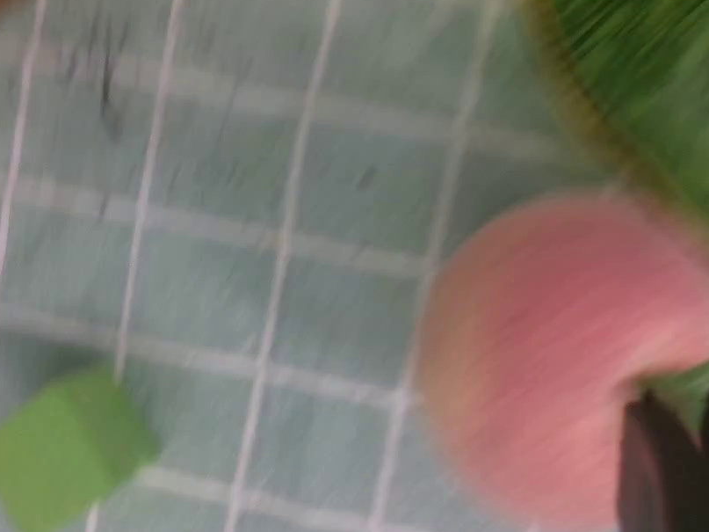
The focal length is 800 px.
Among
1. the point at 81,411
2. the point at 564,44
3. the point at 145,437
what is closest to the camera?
the point at 564,44

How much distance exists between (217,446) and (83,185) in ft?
0.307

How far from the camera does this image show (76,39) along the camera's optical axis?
25.2cm

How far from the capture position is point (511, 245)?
0.737ft

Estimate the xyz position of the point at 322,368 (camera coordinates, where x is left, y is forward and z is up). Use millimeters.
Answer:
(10, 250, -32)

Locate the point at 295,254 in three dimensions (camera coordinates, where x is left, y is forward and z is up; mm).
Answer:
(18, 248, 4)

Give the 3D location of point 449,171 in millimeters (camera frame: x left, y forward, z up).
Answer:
(-28, 238, 28)

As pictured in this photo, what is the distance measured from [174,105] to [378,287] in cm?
8.5

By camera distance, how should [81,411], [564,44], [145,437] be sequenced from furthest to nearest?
1. [145,437]
2. [81,411]
3. [564,44]

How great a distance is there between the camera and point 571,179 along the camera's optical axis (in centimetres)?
23.3

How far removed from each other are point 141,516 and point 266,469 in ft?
0.149

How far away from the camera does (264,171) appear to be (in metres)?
0.247

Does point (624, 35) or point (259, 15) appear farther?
point (259, 15)

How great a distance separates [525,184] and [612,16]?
0.168ft

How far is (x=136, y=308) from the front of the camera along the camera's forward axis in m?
0.258

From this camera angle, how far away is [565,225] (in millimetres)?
223

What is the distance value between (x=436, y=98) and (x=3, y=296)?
0.154m

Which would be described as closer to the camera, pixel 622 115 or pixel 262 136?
pixel 622 115

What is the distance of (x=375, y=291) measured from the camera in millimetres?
245

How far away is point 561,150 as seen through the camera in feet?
0.762

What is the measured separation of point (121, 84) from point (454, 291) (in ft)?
0.400

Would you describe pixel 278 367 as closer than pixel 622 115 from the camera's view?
No

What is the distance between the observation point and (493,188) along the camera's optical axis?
23.6cm
